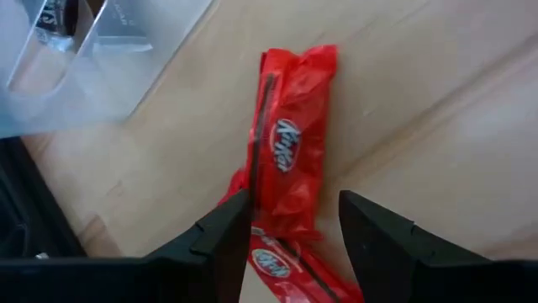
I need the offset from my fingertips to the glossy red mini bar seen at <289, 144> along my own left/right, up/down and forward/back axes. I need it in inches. left by 0.1, up by 0.8 and forward by 0.4
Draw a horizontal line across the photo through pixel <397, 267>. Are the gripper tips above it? yes
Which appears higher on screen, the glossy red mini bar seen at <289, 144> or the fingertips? the glossy red mini bar seen at <289, 144>
